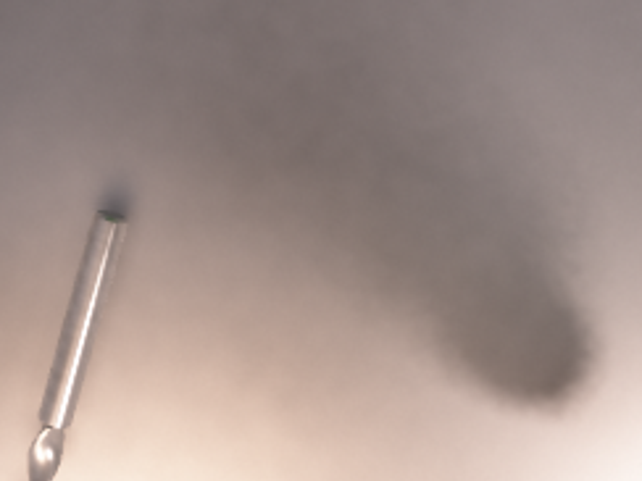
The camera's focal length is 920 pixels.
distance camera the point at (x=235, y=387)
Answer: Approximately 5.1 inches
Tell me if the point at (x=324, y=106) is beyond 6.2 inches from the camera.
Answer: No
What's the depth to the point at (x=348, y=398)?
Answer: Approximately 5.1 inches
